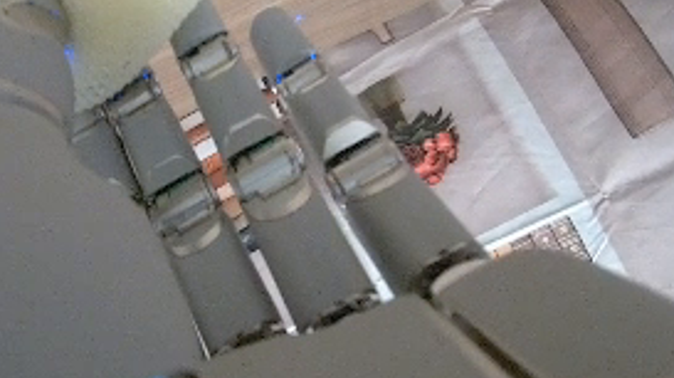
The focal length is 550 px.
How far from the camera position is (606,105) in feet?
1.999

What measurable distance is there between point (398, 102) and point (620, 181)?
0.206m

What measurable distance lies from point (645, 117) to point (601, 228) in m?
0.100

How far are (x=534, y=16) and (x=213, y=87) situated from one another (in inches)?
21.84

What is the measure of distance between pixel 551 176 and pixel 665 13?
16.9cm

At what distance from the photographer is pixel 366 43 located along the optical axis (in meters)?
0.622

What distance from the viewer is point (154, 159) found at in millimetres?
125

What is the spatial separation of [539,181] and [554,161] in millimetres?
22

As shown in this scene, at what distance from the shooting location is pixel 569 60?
61.8 centimetres

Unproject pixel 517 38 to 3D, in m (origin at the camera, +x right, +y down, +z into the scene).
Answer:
(0.167, -0.138, 0.625)

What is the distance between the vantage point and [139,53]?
12.6 cm

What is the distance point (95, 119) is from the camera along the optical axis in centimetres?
13.0

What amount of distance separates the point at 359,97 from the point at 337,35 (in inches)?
2.52

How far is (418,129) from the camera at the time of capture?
61.0 centimetres

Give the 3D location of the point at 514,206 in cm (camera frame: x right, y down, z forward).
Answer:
(16.0, 1.6, 60.1)

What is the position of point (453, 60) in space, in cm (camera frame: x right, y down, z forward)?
(10.8, -12.1, 62.0)

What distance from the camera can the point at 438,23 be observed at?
0.627 meters

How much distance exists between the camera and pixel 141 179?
4.87 inches
